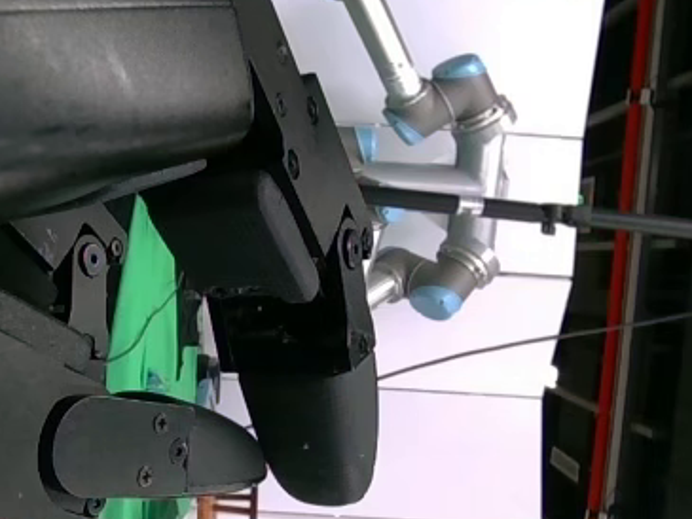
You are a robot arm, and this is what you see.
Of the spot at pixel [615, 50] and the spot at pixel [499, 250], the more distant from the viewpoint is the spot at pixel [615, 50].
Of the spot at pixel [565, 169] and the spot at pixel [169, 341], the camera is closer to the spot at pixel [169, 341].
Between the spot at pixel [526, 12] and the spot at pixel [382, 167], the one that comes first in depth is the spot at pixel [382, 167].
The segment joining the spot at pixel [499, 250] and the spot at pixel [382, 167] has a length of 0.7 metres.
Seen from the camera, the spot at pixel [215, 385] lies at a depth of 1.9 metres.
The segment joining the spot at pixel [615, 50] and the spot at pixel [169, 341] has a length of 5.2 metres.
